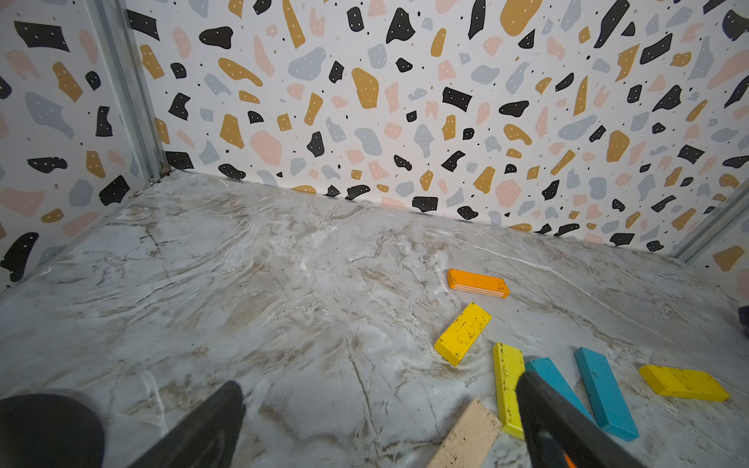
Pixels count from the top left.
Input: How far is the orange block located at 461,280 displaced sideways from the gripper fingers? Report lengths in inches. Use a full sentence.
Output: The lateral move that lines the hand up with the orange block located at 461,280 is 5.2 in to the right.
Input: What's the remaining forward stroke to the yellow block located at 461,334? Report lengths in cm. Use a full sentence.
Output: Depth-wise, along the approach, the yellow block located at 461,334 lies in front of the fingers by 16.4 cm.
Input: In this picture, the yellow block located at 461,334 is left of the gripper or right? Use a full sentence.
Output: To bring the tool in line with the yellow block located at 461,334, nudge it right.
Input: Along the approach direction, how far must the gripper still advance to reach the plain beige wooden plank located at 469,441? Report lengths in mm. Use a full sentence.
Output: Ignoring sideways offset, the plain beige wooden plank located at 469,441 is ahead of the fingertips along the gripper's axis by 65 mm.
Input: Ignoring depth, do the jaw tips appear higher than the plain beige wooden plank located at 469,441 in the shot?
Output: Yes.
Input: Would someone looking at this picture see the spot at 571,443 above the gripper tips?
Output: No.
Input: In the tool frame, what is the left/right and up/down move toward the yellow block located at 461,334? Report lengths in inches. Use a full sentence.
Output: The alignment correction needed for the yellow block located at 461,334 in the gripper's own frame is 4.2 in to the right and 5.4 in down.
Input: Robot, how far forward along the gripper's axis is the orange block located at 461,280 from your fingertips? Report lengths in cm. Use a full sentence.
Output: Measured along the approach axis, the fingertips are short of the orange block located at 461,280 by 25.3 cm.
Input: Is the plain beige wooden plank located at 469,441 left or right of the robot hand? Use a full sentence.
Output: Horizontally, the plain beige wooden plank located at 469,441 is offset from the gripper to the right.
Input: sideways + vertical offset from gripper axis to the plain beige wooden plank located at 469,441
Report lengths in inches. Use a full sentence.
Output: To center the plain beige wooden plank located at 469,441 on the tool axis, the gripper moves 3.3 in to the right and 6.0 in down.
